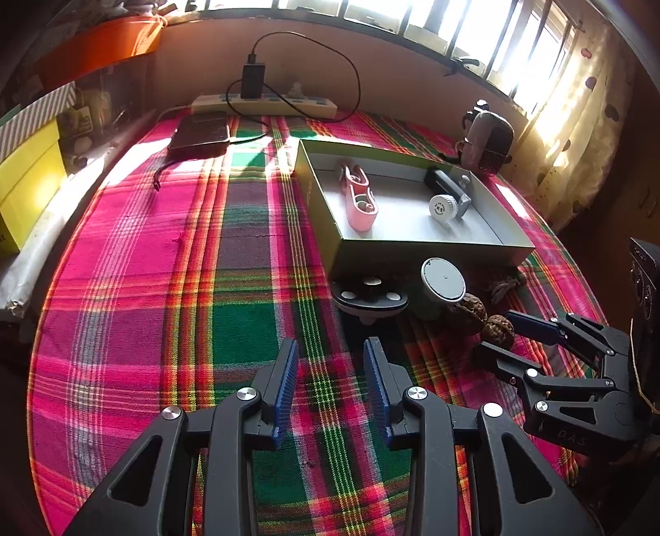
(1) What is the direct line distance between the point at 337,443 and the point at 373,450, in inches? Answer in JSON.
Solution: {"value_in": 0.8}
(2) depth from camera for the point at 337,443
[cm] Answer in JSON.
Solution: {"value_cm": 10.8}
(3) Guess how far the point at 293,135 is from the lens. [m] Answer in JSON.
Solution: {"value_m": 0.306}
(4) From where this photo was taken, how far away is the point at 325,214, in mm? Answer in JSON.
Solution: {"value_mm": 161}
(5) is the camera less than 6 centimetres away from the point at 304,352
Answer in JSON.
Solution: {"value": false}
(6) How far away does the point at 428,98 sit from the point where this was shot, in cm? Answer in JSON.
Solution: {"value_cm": 47.7}
